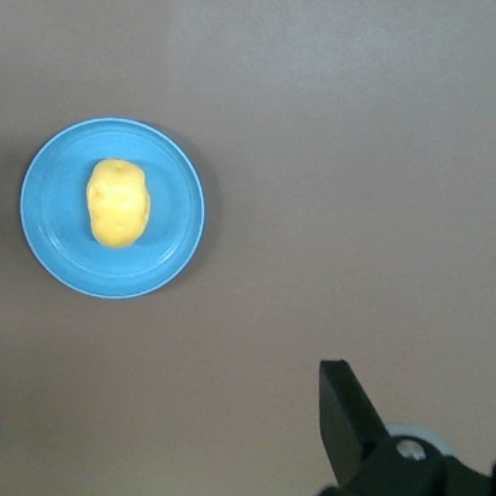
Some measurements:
Which is the smaller physical object here, the yellow potato or the plate at (98,269)? the yellow potato
Toward the yellow potato in the image: is the plate at (98,269) moved up or down? up
Which way does the plate at (98,269) need to move, left or right, to be horizontally centred in the photo? right
